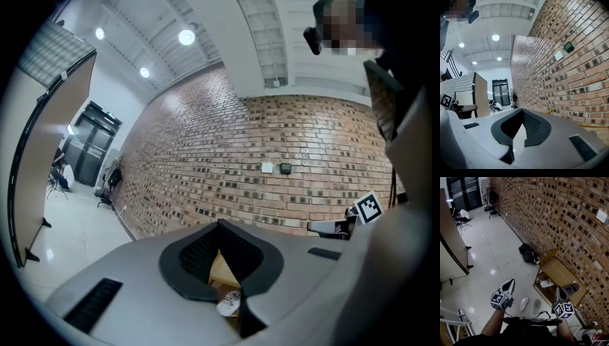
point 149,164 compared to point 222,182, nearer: Point 222,182.
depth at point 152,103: 355 cm.
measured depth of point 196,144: 128 cm.
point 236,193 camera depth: 86 cm.
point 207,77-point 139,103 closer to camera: Point 207,77.
